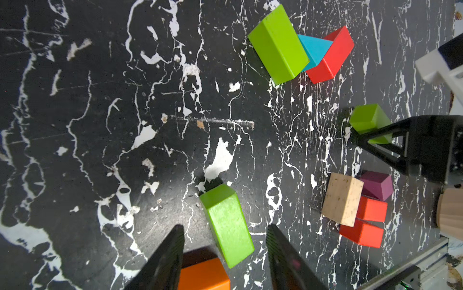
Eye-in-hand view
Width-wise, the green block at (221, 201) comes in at 30 millimetres.
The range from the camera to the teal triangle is 172 millimetres.
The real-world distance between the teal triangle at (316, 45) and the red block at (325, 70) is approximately 31 millimetres.
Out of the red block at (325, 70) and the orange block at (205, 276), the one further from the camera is the red block.
